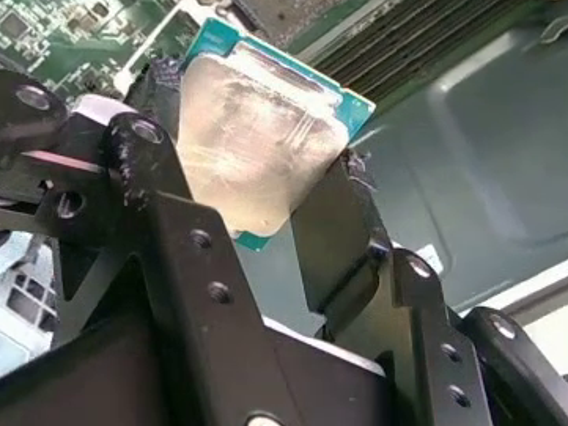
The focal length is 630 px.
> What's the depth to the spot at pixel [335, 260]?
~5.4in
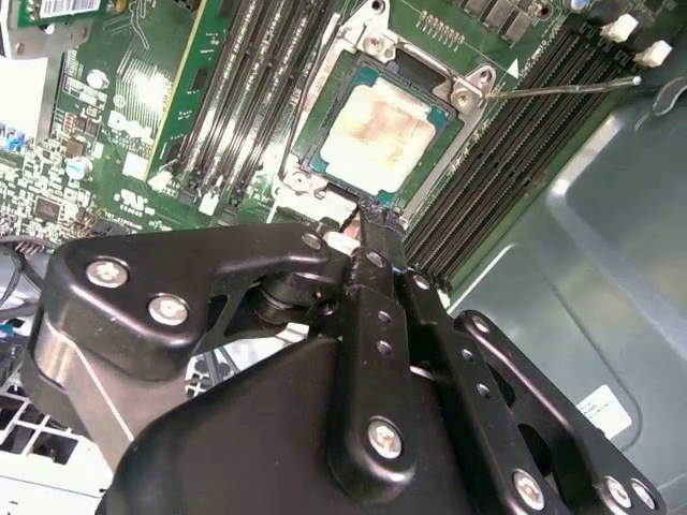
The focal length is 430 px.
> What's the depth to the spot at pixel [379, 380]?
~2.9in
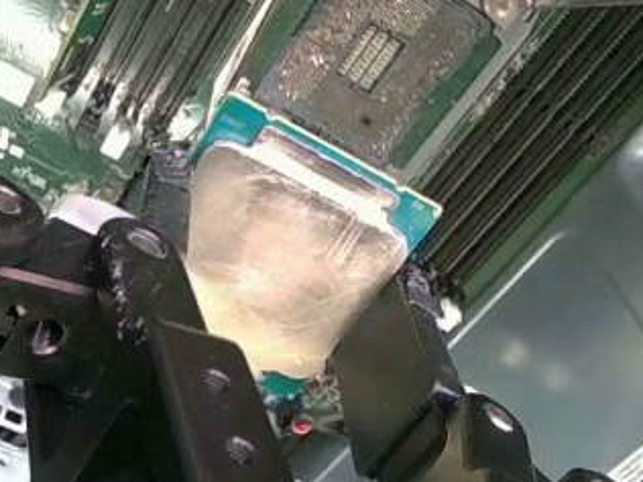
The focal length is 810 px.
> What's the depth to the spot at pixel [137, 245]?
~4.3in
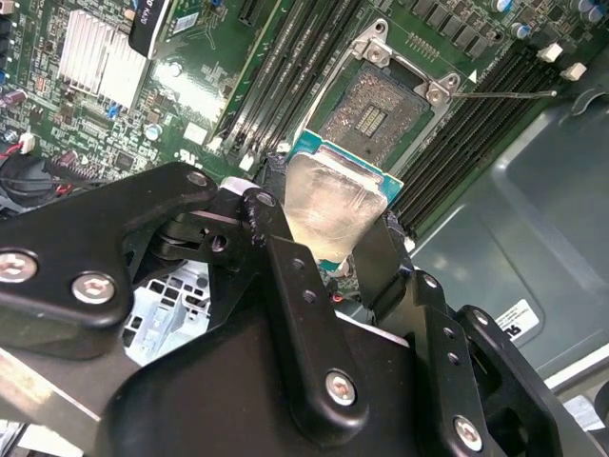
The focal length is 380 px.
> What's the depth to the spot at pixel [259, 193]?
~4.5in
